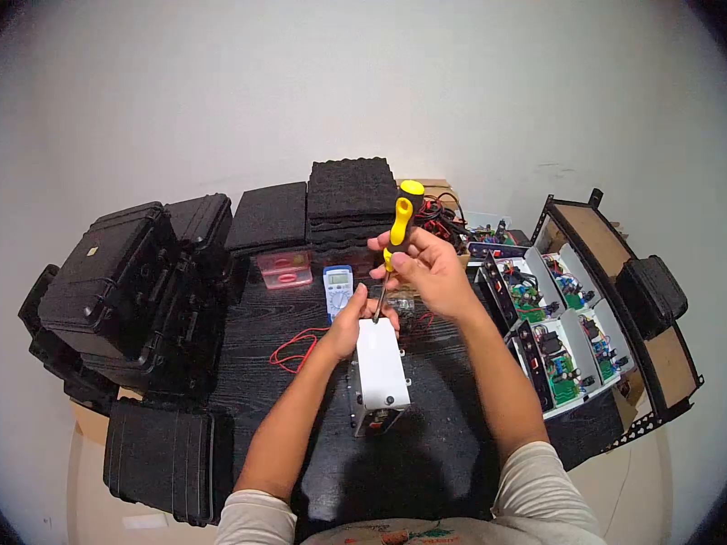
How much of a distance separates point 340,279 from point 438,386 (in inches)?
12.71

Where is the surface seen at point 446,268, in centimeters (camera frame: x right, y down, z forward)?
(9.7, -0.5, 31.8)

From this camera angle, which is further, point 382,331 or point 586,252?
point 586,252

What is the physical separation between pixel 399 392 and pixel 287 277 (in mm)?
471

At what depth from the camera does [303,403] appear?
1.201 feet

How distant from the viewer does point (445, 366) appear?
575mm

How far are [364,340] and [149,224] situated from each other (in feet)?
1.30

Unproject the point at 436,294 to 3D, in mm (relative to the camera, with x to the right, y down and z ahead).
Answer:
(84, 26, 314)

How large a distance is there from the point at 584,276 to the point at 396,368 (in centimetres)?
62.3

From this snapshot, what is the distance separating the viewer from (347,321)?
0.38 meters

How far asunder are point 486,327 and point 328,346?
0.715 ft

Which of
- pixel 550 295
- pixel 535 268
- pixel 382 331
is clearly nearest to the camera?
pixel 382 331

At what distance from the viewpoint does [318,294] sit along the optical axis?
72.7 centimetres

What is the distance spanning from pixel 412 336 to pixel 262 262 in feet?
1.33

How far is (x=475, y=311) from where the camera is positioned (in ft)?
1.04

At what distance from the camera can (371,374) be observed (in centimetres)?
35.5

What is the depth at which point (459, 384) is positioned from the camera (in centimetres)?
54.4

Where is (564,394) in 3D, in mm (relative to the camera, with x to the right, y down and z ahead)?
(419, 251, 423)

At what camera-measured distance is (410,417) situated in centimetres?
49.8

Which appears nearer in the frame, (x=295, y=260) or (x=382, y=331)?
(x=382, y=331)

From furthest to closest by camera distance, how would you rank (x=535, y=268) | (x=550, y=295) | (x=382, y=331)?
1. (x=535, y=268)
2. (x=550, y=295)
3. (x=382, y=331)

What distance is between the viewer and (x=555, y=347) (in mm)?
488
